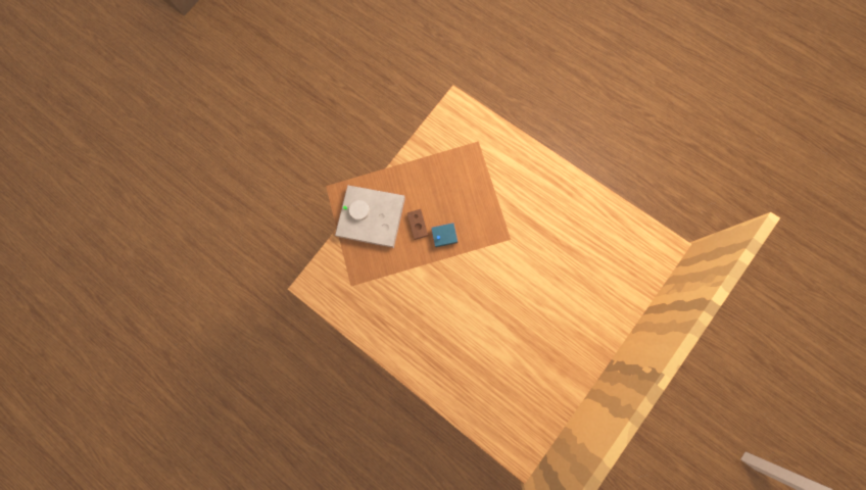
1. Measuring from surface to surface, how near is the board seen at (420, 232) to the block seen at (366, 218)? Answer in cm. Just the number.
1.6
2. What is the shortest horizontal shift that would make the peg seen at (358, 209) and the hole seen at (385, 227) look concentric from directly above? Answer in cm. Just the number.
8.3
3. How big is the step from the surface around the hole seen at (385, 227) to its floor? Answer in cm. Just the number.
0.3
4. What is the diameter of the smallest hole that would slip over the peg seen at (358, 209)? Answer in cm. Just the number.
5.2
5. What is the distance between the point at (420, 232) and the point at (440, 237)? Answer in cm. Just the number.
5.8
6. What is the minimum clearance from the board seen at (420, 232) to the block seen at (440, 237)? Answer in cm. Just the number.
1.2
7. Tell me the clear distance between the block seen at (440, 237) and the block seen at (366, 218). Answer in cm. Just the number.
8.9
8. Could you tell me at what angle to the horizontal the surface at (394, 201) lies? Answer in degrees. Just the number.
0
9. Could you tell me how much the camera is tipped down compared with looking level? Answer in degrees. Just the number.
79
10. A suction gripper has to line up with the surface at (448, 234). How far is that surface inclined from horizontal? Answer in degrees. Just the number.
0
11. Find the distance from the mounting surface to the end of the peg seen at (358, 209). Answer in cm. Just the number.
1.6
